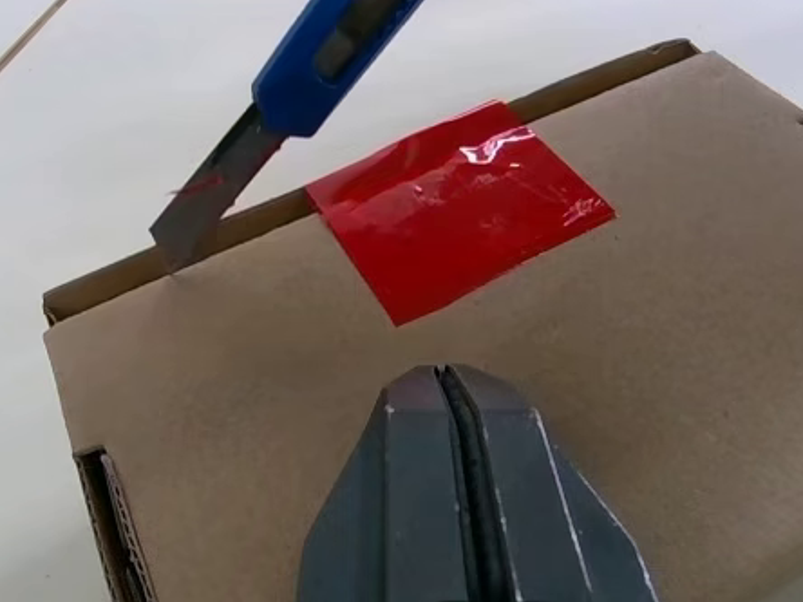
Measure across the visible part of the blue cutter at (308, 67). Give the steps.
Physical span ≈ 1.3 cm
Edges: (279, 43), (343, 96)
Span in the image = sqrt((343 - 279)^2 + (96 - 43)^2) = 83 px
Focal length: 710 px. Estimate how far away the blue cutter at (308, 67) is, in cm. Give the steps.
Distance = focal length * physical span / span in the image = 710 * 1.3 / 83 = 11.1 cm
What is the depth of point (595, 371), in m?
0.111
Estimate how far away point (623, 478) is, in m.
0.099
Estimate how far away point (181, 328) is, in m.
0.120
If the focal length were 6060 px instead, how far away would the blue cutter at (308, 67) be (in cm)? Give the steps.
Distance = focal length * physical span / span in the image = 6060 * 1.3 / 83 = 94.9 cm
